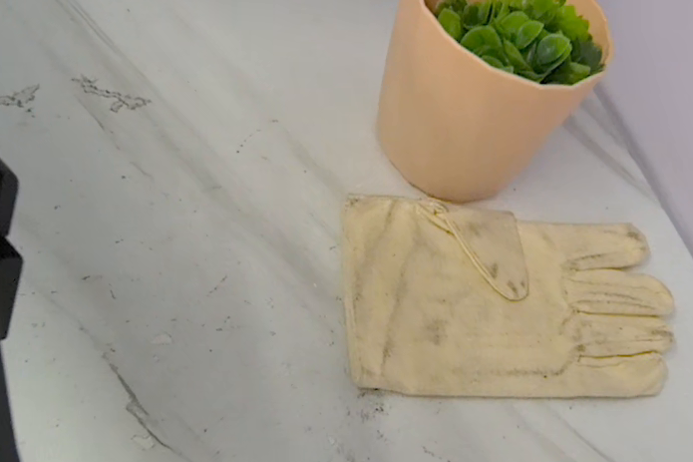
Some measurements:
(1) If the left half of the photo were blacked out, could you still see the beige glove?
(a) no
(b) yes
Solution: (b) yes
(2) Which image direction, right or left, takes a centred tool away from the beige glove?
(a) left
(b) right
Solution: (a) left
